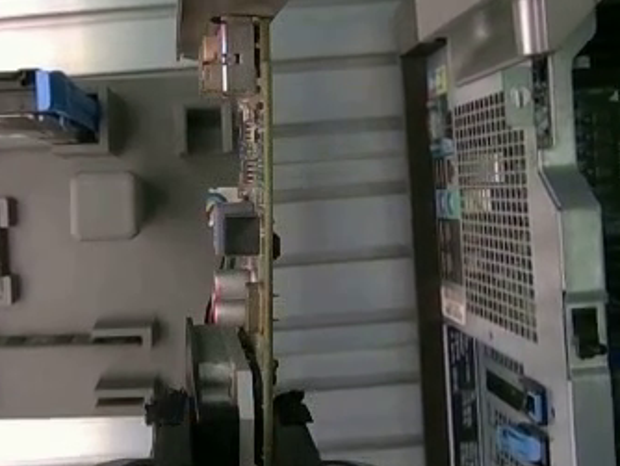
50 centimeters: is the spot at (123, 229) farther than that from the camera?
No.

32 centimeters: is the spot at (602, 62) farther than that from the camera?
Yes.

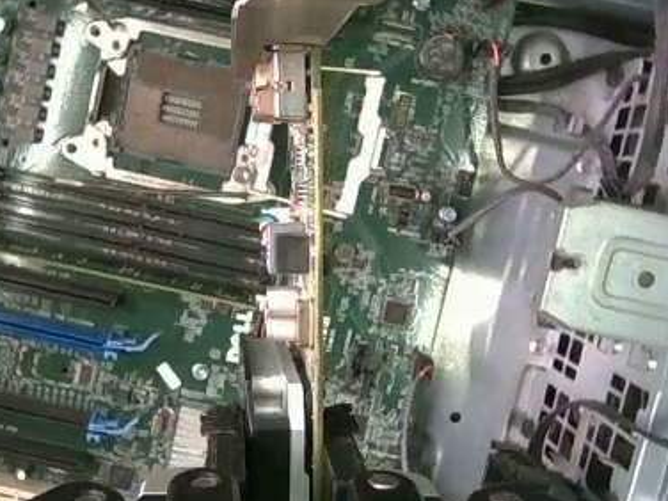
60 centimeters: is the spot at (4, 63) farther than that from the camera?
No.

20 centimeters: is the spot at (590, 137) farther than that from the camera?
Yes.

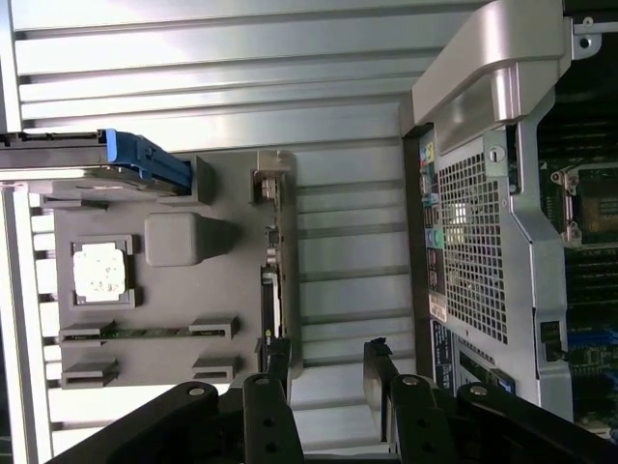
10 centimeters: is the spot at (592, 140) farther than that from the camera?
Yes.

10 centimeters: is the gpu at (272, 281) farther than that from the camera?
Yes.

